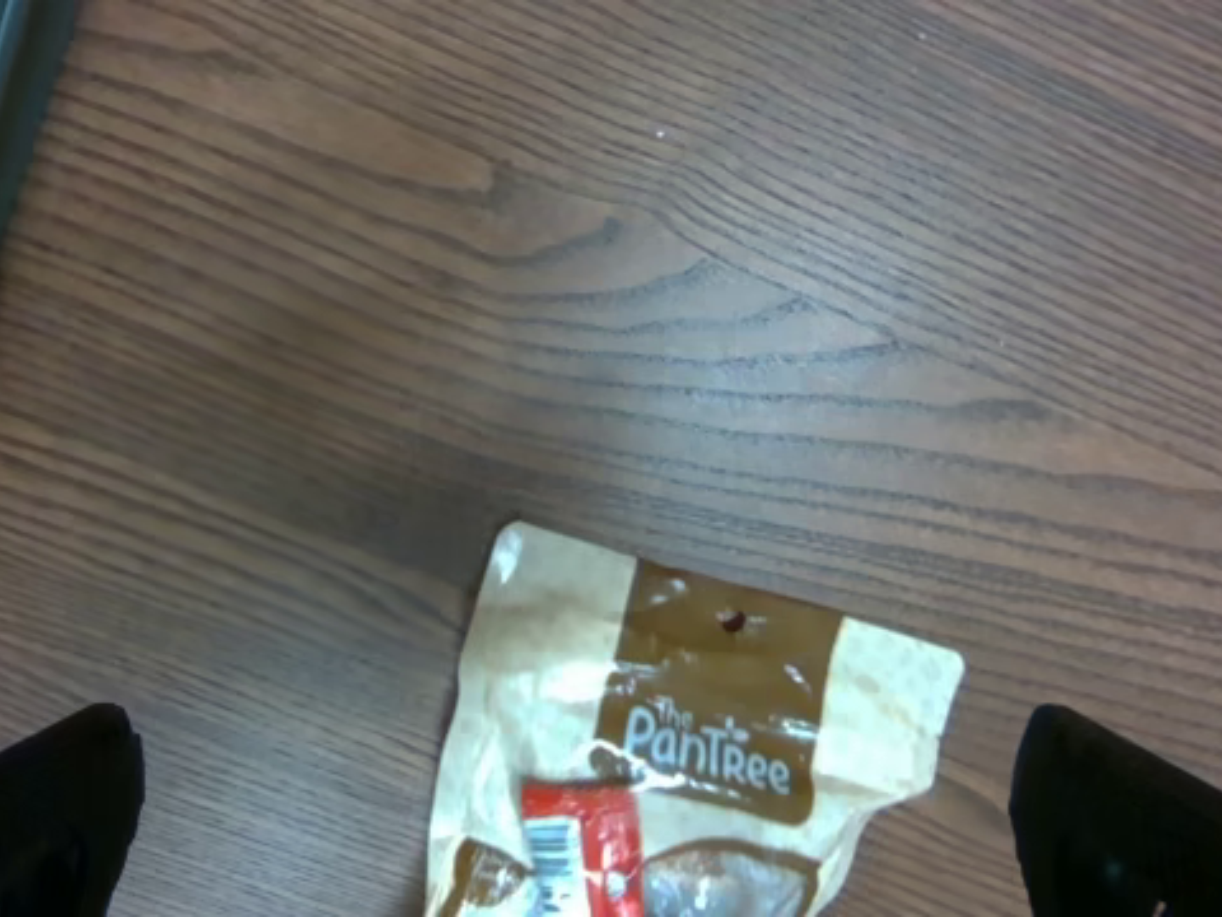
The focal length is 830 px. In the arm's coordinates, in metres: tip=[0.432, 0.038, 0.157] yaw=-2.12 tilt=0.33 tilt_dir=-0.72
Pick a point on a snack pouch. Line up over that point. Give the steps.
Snack pouch: at (701, 722)
Going straight down, the gripper lands at: (532, 503)
Offset right in the picture ≈ 0.050 m
Offset up in the picture ≈ -0.063 m
Picture right, in the arm's axes = (cos(yaw), sin(yaw)) = (cos(-2.12), sin(-2.12)) = (-0.522, -0.853)
Picture up, in the arm's axes = (-sin(yaw), cos(yaw)) = (0.853, -0.522)
Move = offset right · picture right + offset up · picture up = 0.050 · (-0.522, -0.853) + (-0.063) · (0.853, -0.522) = (-0.080, -0.010) m
Goal = tip + move = (0.432, 0.038) + (-0.080, -0.010) = (0.352, 0.028) m
Length of the move = √((-0.080)² + (-0.010)²) = 0.081 m
Lined up before moving (within 0.02 m)? 0.081 ≥ 0.02, so no
